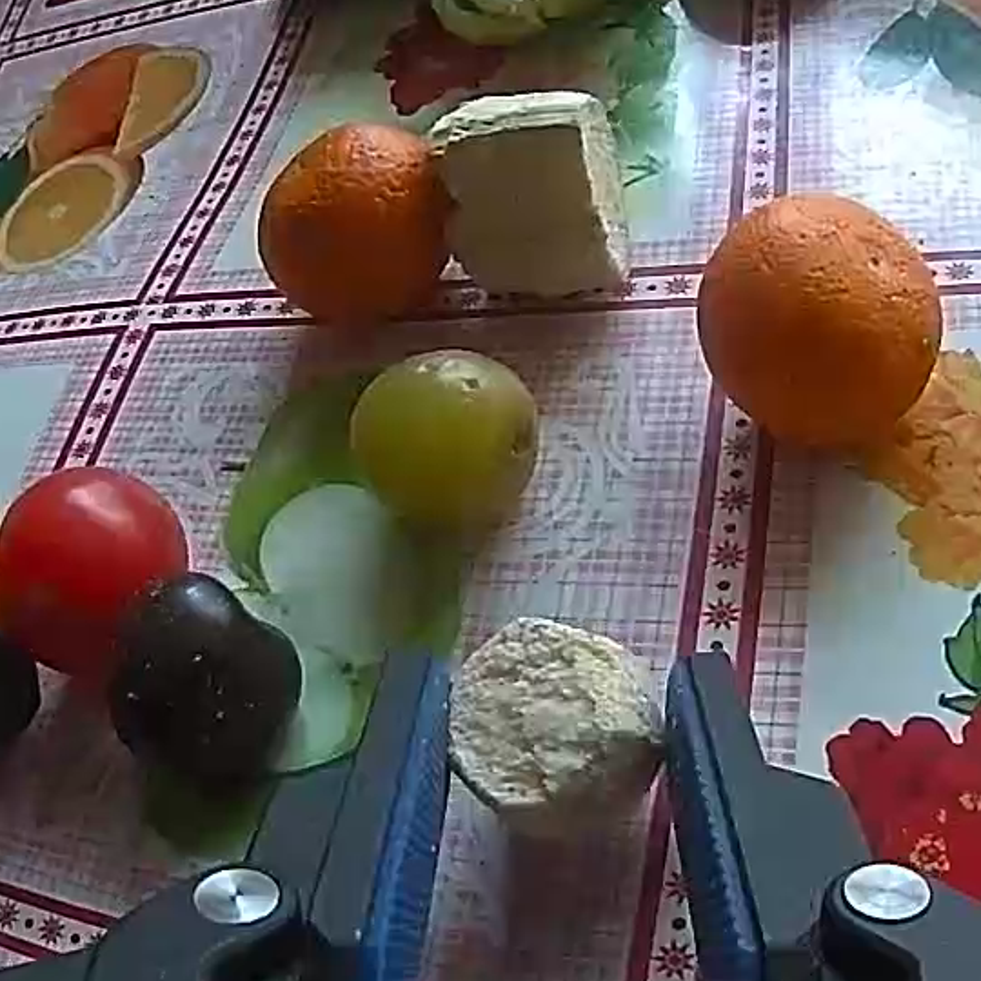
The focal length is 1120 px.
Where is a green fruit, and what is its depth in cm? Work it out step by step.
Position in the image: (444, 435)
Edge pixels: (353, 411), (535, 462)
Size in the image = √((535 − 353)² + (462 − 411)²) = 189 px
Physical size ≈ 2.7 cm
Distance = focal length × physical size ÷ size in the image = 1120 × 2.7 ÷ 189 = 16.0 cm
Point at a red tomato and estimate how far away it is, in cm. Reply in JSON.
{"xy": [80, 535], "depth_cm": 15.2}
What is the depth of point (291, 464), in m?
0.186
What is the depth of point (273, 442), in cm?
19.1
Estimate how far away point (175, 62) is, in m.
0.291
